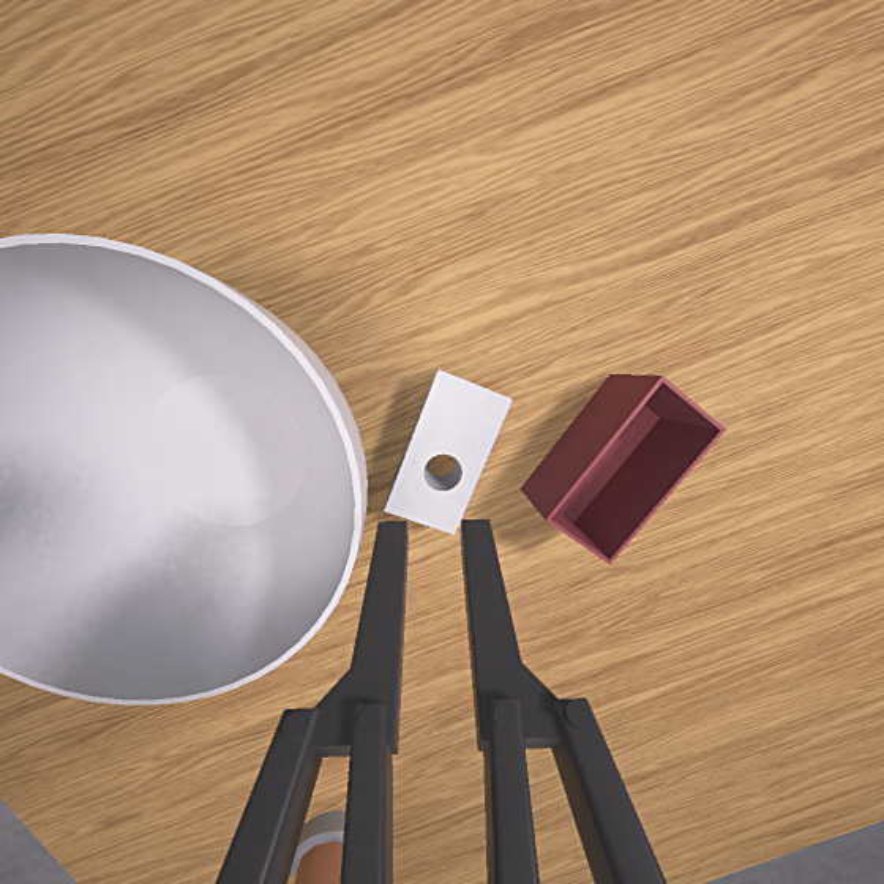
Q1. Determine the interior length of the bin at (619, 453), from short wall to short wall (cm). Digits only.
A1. 11.6

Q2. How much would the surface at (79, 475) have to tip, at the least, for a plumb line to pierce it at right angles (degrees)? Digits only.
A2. 44

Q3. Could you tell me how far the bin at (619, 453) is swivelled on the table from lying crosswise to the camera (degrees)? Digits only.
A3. 54

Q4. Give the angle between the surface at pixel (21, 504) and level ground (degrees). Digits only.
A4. 66

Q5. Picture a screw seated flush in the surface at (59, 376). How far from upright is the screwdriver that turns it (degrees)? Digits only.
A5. 55

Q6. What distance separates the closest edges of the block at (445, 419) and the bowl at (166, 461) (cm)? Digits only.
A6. 2.5

